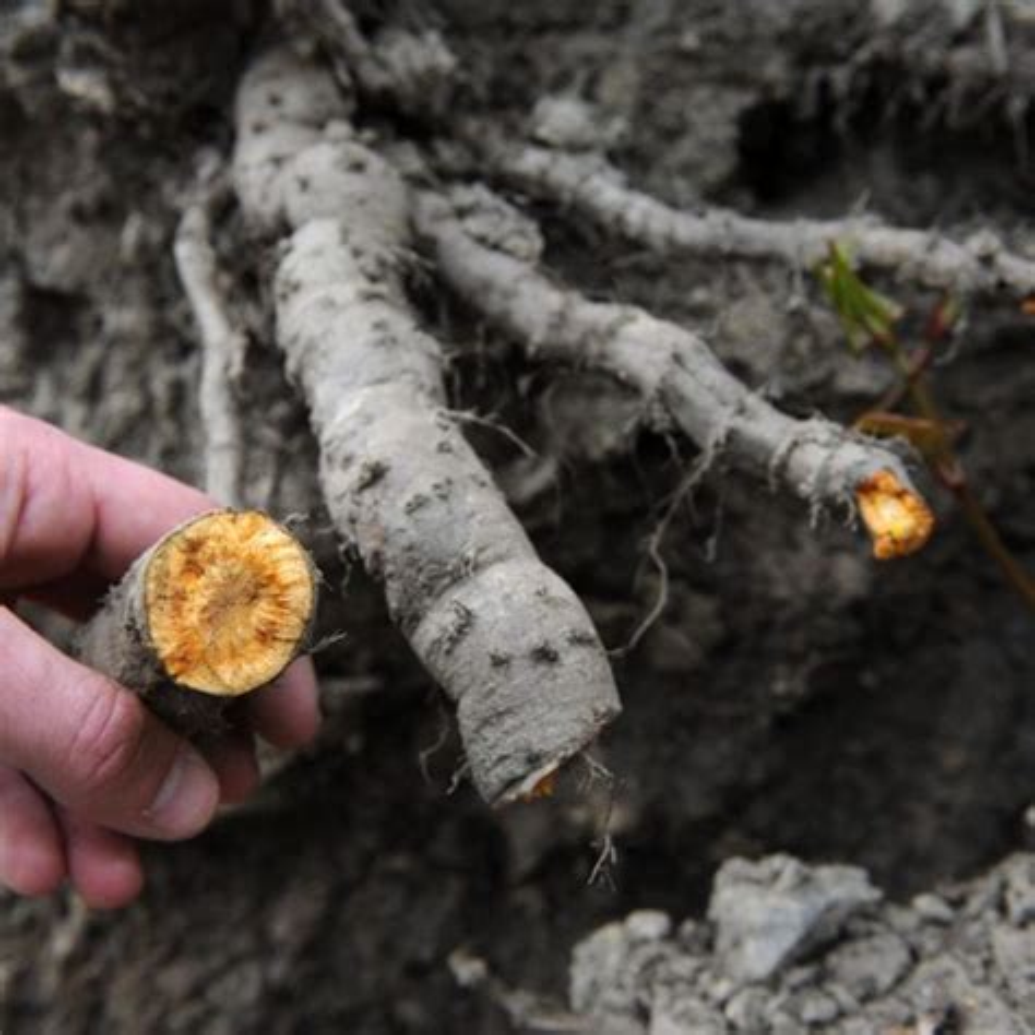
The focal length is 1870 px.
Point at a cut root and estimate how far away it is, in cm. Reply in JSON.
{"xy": [206, 616], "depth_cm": 29.5}
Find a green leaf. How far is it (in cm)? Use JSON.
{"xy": [857, 302], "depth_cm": 37.3}
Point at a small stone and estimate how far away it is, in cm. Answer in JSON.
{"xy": [780, 911], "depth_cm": 35.6}
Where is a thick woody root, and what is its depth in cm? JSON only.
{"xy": [411, 439], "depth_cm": 32.5}
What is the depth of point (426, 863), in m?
0.45
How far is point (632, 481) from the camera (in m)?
0.42
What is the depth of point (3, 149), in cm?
44.4
